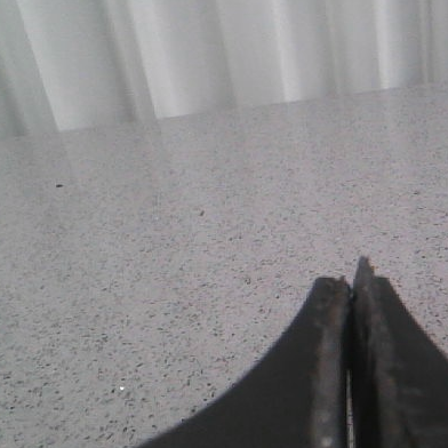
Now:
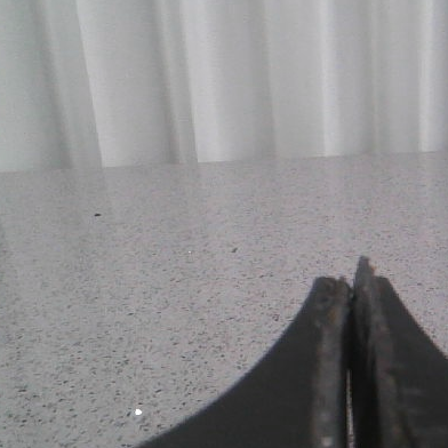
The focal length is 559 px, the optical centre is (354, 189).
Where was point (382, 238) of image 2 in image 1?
[347, 187]
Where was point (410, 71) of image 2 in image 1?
[365, 6]
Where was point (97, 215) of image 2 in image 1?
[59, 186]
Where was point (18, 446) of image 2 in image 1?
[10, 433]
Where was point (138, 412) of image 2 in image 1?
[122, 387]
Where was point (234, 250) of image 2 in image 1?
[202, 213]
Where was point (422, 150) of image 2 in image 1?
[382, 87]
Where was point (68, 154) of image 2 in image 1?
[20, 121]
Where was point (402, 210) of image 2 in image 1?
[366, 156]
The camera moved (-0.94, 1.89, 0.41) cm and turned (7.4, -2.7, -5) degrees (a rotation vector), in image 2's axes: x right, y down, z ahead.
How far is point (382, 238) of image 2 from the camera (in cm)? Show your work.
Match in image 1: (347, 187)
Lens distortion: small
With the camera's turn undone = (347, 187) rotated by (-7.4, 2.7, 5) degrees = (370, 260)
Disparity in y = 260 − 238 = 22 px
Pixels from centre = 260 − 189 = 71 px
Depth = (focal length × move down − pixels from centre × move ahead) ÷ disparity = (559 × 1.89 − 71 × 0.41) ÷ 22 = (1056.51 − 29.11) ÷ 22 = 1027.4 ÷ 22 = 46.7 cm
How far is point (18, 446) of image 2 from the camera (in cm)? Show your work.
Match in image 1: (10, 433)
Lens distortion: small
With the camera's turn undone = (10, 433) rotated by (-7.4, 2.7, 5) degrees = (1, 484)
Disparity in y = 484 − 446 = 38 px
Pixels from centre = 484 − 189 = 295 px
Depth = (focal length × move down − pixels from centre × move ahead) ÷ disparity = (559 × 1.89 − 295 × 0.41) ÷ 38 = (1056.51 − 120.95) ÷ 38 = 935.56 ÷ 38 = 24.6 cm
